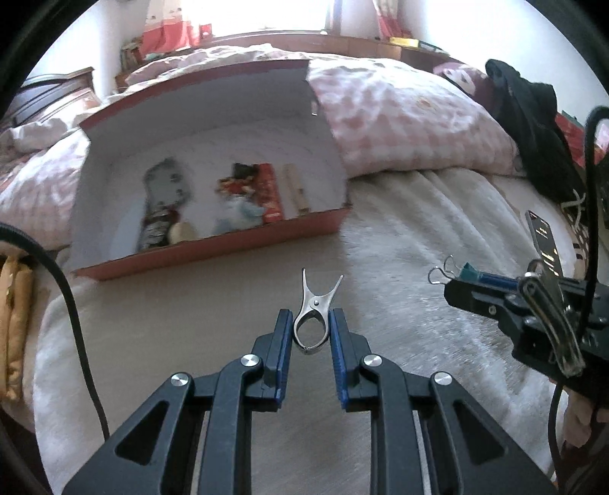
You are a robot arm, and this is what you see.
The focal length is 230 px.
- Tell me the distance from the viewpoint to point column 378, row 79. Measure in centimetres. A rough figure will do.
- About 30 centimetres.
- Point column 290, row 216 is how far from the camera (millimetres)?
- About 220 millimetres.
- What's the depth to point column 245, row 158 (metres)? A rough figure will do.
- About 0.23 metres.
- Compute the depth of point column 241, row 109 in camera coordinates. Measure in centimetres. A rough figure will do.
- About 23 centimetres.
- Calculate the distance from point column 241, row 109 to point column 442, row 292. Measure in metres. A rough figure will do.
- About 0.29 metres.
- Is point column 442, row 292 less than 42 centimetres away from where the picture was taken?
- Yep.
